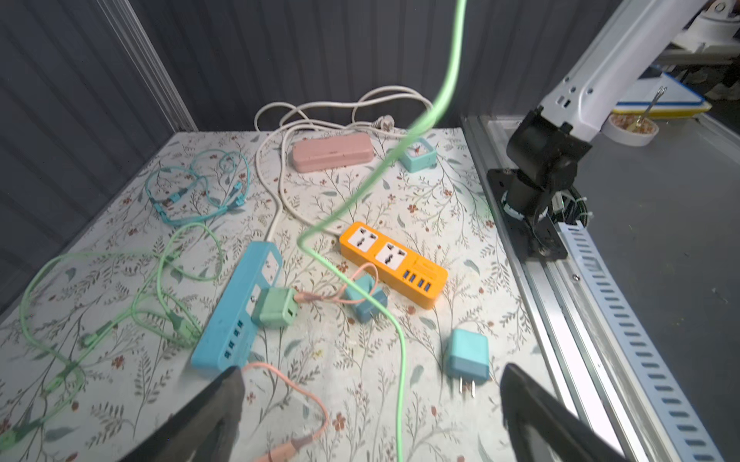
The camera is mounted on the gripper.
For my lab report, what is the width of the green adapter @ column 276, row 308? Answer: 5.1 cm
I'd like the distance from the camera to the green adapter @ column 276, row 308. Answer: 30.6 cm
